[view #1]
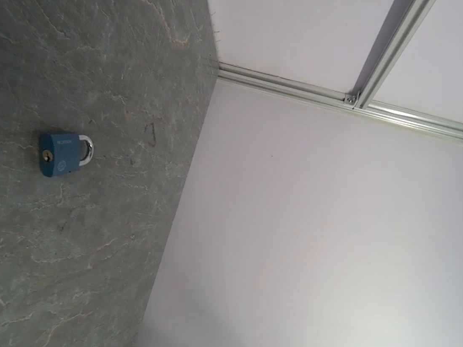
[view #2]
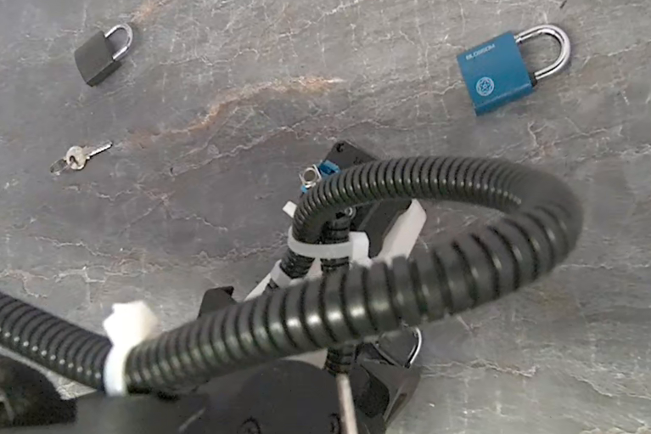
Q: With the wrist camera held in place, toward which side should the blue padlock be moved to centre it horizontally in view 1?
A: right
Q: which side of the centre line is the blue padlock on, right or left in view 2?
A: right
